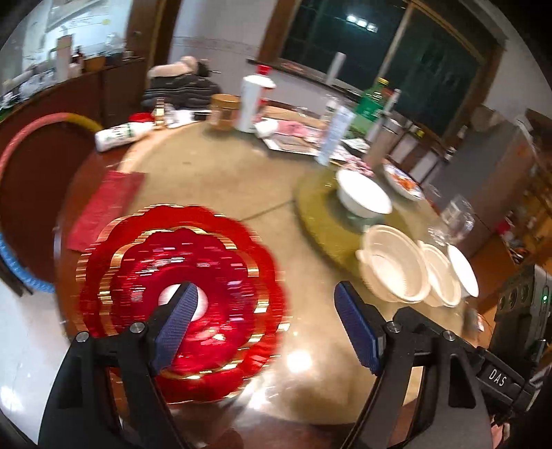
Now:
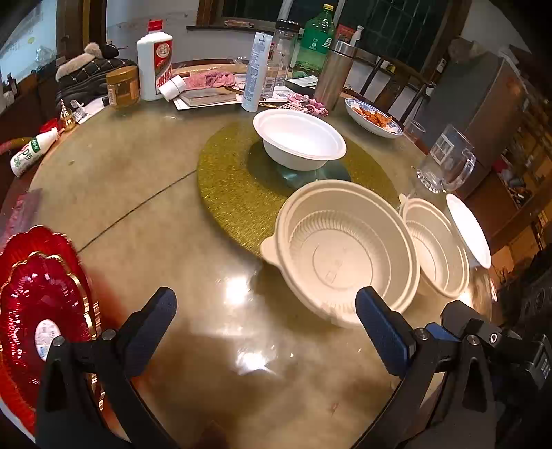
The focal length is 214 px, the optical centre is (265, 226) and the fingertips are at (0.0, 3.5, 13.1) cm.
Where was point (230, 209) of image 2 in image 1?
[322, 232]
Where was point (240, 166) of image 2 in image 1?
[322, 205]
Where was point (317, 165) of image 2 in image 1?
[373, 215]
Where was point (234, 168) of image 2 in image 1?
[319, 205]
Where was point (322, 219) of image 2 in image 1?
[375, 248]
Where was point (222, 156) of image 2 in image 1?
[311, 195]
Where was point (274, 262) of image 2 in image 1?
[368, 263]
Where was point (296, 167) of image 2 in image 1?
[360, 214]
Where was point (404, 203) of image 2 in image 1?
[421, 246]
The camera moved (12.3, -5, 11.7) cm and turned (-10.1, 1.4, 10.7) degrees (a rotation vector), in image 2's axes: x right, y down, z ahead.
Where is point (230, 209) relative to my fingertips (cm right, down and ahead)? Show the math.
Match in image 1: (322, 232)
Lens distortion: small
With the camera's turn undone = (322, 232) rotated by (10.1, -1.4, -10.7) degrees = (314, 184)
Disparity in x = 314 - 230 = 84 px
Pixels from centre = 314 - 265 = 49 px
Depth = (focal length * move right - pixels from centre * move ahead) / disparity = (214 * 12.3 - 49 * 11.7) / 84 = (2632.2 - 573.3) / 84 = 2058.9 / 84 = 24.5 cm
Right of the camera = (x - centre x) * depth / focal length = (230 - 265) * 24.5 / 214 = -4.0 cm
Down from the camera = (y - centre y) * depth / focal length = (209 - 226) * 24.5 / 214 = -1.9 cm
Offset = (right, down, depth) - fingertips = (-4.0, -1.9, 24.5) - (0.0, 3.5, 13.1) = (-4.0, -5.4, 11.4) cm
Is that point where the fingertips would close? no
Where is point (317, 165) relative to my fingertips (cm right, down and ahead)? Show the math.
Match in image 1: (373, 215)
Lens distortion: too large to triangulate
Estimated depth ~ 26.2 cm
Right of the camera ~ 6.7 cm
Down from the camera ~ -7.9 cm
Offset = (right, down, depth) - fingertips = (6.7, -7.9, 26.2) - (0.0, 3.5, 13.1) = (6.7, -11.4, 13.1) cm
Is that point where the fingertips would close? no
